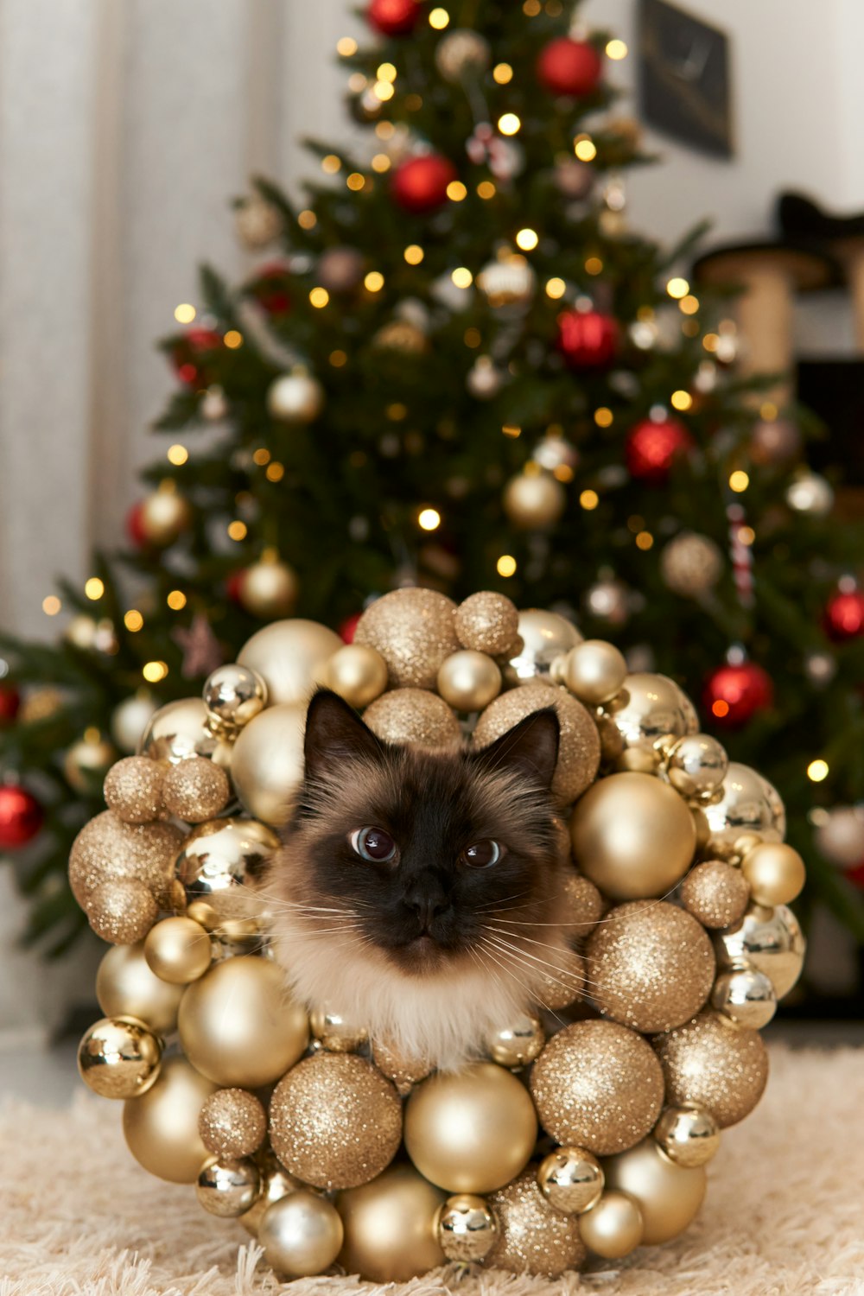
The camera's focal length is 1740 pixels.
Q1. Width across the glitter gold bauble near column 597, row 1086, please. Round it. Answer in a sentence.
A1. From the image, the width of the glitter gold bauble near column 597, row 1086 is estimated at 6 centimetres.

Q2. Planning a pinch grasp: is the champagne colored bauble near column 632, row 836 narrower than the 9 centimetres finger gap? Reply YES or NO.
A2. YES

Q3. How far into the scene is the glitter gold bauble near column 597, row 1086, counting from the camera? Round it. Answer in a sentence.
A3. The camera is separated from the glitter gold bauble near column 597, row 1086 by 77 centimetres.

